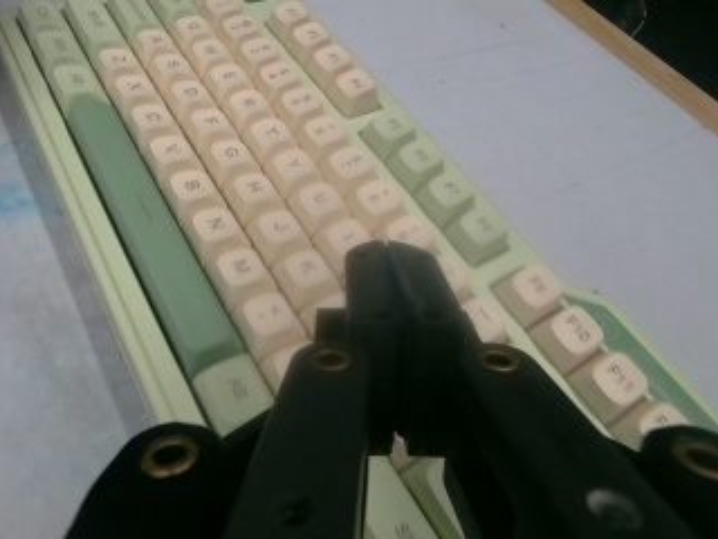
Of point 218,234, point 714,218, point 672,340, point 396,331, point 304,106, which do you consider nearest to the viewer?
point 396,331

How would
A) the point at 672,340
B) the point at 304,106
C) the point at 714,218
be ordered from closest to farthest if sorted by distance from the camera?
the point at 304,106 → the point at 672,340 → the point at 714,218

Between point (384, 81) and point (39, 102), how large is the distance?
0.578 feet

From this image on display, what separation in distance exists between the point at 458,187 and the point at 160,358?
0.390ft

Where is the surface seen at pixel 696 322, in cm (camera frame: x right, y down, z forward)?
(15.7, 2.5, 23.0)

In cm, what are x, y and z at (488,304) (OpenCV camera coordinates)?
(4.2, 1.1, 16.1)

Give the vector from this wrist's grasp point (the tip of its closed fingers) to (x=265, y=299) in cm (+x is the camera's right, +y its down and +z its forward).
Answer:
(-3.4, 0.3, 3.6)

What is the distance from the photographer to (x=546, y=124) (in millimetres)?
297

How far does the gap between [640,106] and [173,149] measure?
0.313 m

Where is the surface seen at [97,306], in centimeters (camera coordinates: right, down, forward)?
(-9.0, 1.3, 16.5)

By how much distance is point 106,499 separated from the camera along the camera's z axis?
0.052m

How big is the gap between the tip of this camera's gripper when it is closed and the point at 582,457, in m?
0.062

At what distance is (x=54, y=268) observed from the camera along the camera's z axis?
169mm

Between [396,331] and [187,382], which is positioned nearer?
[396,331]

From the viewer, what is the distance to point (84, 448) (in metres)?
0.140

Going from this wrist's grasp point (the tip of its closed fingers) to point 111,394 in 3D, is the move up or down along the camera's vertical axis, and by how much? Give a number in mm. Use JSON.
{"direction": "down", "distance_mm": 32}

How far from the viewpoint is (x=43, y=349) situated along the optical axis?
0.152 meters

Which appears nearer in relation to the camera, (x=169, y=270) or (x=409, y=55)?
(x=169, y=270)

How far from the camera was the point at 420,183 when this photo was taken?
0.616ft

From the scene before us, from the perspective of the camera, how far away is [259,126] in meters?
0.190

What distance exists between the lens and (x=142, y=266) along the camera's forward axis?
0.489 feet

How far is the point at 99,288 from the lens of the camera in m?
0.153

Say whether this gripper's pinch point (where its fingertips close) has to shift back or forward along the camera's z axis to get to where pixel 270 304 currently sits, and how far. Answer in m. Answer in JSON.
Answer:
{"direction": "forward", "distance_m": 0.035}

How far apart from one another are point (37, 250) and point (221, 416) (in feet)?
0.340

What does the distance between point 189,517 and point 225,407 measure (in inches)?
3.08

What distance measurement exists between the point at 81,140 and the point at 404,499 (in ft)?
0.527

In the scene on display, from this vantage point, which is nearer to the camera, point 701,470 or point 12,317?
point 701,470
